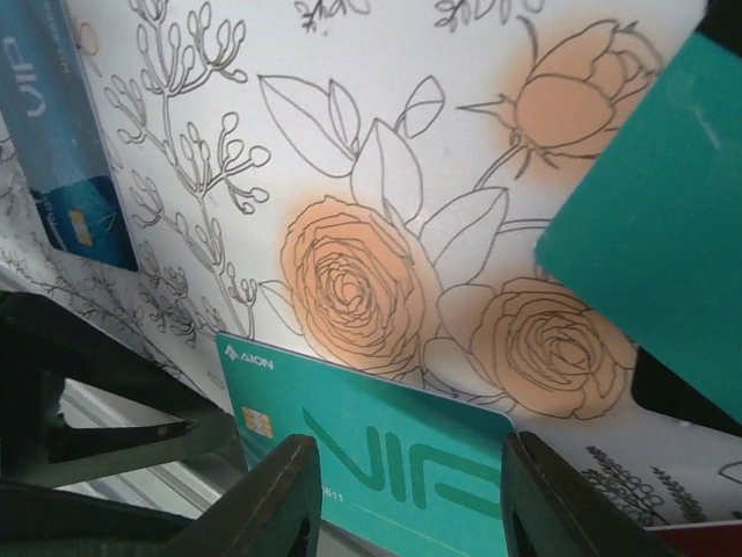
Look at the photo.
In a horizontally flipped copy of this photo, which side of the teal card at 410,443 would the blue VIP credit card at 21,29 be on: right or left?
[A] right
[B] left
Answer:
A
Laying a cloth over one half of the frame, right or left, which half leaves the blue VIP credit card at 21,29 covered?
[A] right
[B] left
Answer:
B
